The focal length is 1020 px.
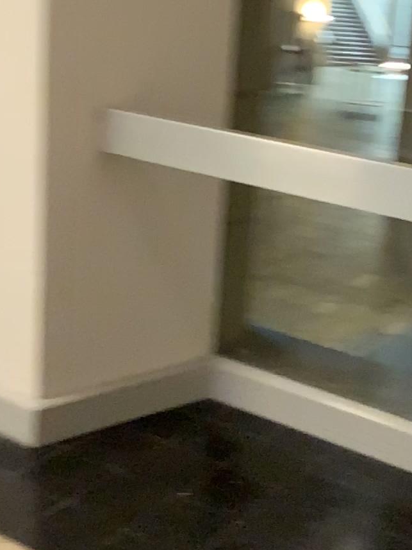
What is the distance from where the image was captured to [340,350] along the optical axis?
3362 millimetres

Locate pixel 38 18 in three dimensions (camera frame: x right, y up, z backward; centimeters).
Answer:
(-43, 66, -264)

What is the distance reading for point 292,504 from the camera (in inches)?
107

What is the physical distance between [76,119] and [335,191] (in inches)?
31.5

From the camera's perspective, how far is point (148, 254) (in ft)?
10.1

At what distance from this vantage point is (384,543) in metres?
2.56

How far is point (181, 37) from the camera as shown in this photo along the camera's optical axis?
2.91 m

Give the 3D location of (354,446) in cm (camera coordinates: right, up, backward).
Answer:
(43, -50, -297)

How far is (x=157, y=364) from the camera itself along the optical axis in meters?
3.20

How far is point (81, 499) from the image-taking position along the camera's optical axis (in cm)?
273

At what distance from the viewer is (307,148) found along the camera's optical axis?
2.50 m

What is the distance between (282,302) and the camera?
358cm

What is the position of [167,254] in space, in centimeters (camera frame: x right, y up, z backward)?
(-11, 6, -311)
